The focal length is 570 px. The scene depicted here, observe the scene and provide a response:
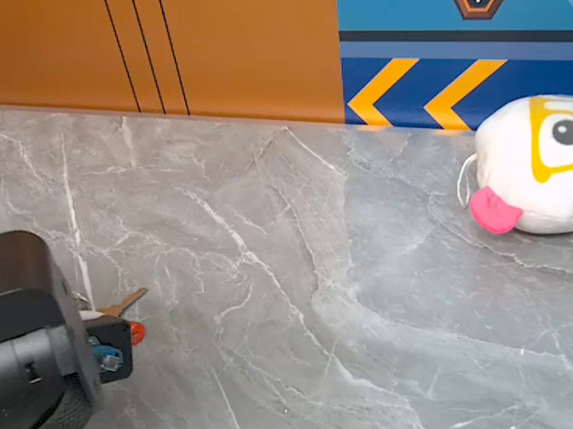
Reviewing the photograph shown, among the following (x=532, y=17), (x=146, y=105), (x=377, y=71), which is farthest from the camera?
(x=146, y=105)

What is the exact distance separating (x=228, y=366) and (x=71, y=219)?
0.252m

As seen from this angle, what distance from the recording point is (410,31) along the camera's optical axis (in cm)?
57.7

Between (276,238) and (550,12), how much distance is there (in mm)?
307

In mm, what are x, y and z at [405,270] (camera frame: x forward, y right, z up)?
(431, 89, -41)

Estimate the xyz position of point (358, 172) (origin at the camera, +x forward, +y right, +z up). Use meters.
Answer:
(0.540, 0.067, 0.035)

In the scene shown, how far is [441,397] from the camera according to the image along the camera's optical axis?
0.339m

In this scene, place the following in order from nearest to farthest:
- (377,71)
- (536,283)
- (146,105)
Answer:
(536,283) → (377,71) → (146,105)

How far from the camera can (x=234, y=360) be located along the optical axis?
0.386m

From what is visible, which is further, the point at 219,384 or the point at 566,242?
the point at 566,242

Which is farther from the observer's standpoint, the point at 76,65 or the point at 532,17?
the point at 76,65

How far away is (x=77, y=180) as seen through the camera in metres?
0.605

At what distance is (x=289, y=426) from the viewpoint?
33.9 cm

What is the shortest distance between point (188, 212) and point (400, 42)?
26.2cm

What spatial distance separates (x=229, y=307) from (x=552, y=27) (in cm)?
37.2

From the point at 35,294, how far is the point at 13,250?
2.1 cm

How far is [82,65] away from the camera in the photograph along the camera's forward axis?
2.451ft

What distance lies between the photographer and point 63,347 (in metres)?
0.199

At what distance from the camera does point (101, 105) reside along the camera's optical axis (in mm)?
772

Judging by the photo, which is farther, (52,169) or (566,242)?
(52,169)

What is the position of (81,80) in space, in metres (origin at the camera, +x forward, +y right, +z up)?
(0.762, -0.263, 0.158)

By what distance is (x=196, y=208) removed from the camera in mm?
533

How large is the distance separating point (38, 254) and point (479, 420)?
9.94 inches
